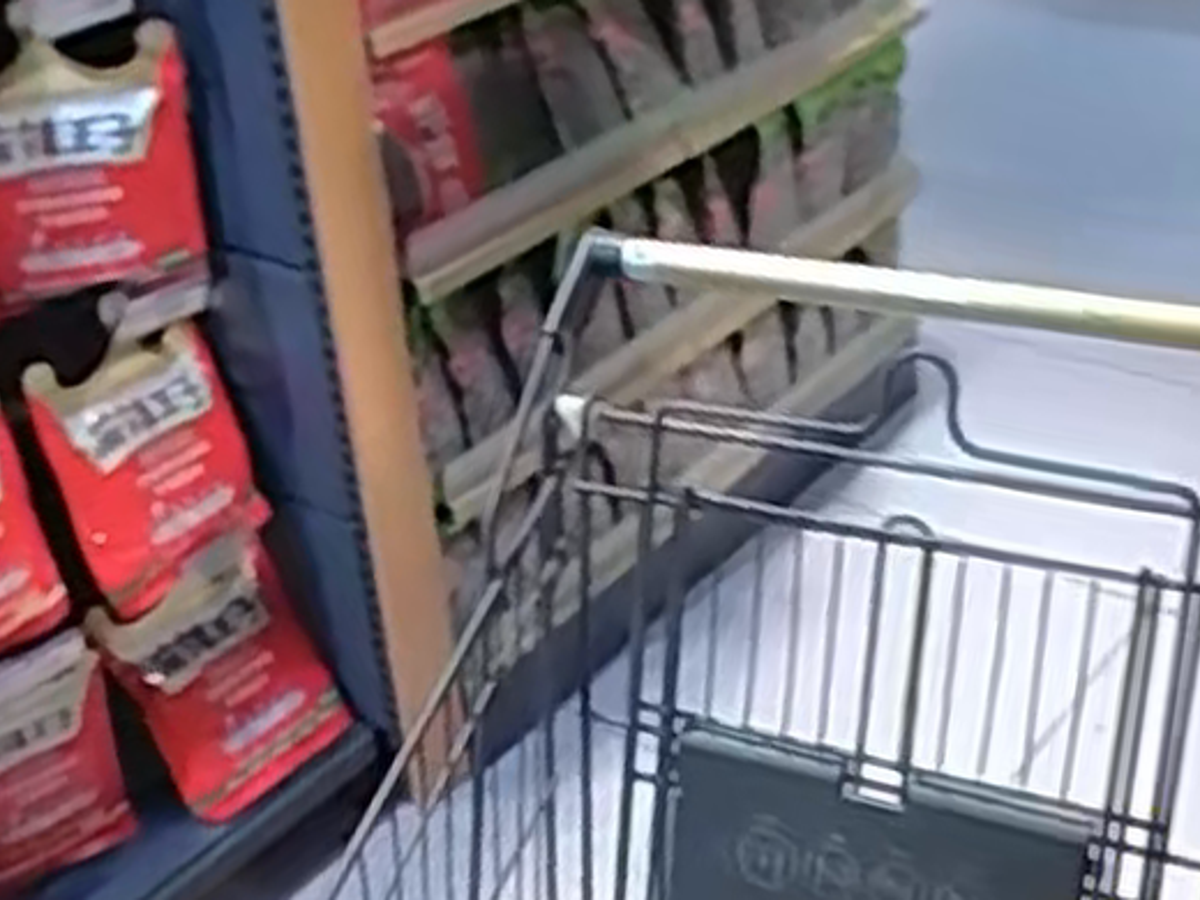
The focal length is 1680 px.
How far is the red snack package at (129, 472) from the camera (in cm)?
175.4
